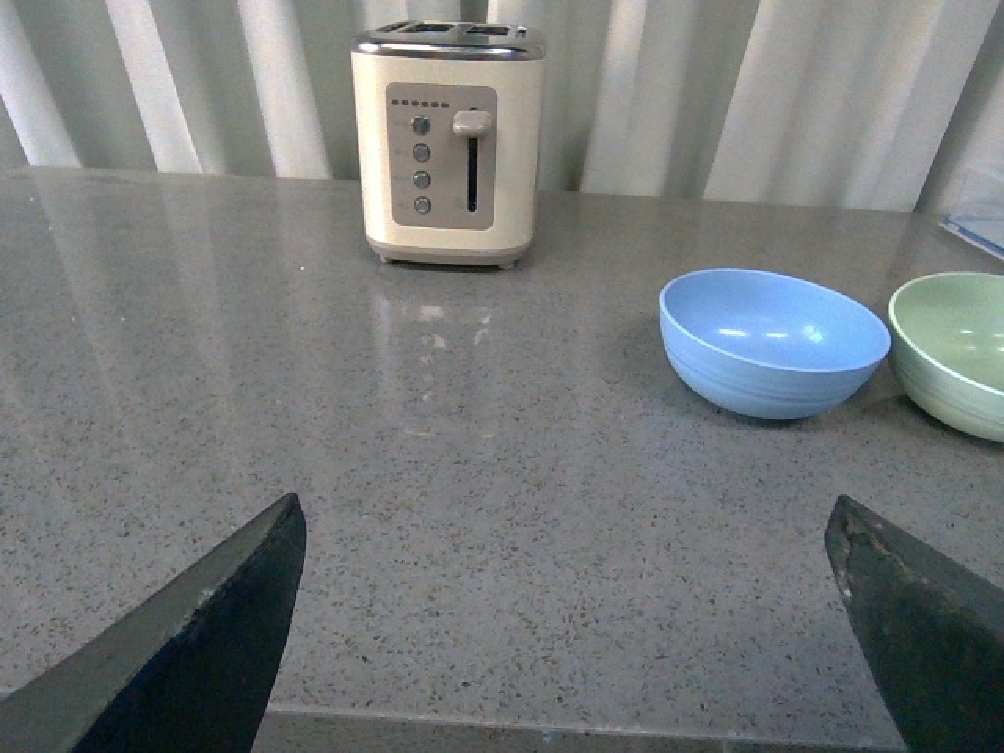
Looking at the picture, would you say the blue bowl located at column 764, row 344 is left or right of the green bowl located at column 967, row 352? Left
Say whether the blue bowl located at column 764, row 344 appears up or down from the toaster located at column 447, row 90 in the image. Down
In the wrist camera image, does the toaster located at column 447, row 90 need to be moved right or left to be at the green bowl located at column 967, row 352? Right
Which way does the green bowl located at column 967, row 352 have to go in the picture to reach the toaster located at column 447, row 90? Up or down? Up
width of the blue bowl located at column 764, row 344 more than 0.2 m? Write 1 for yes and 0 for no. 0
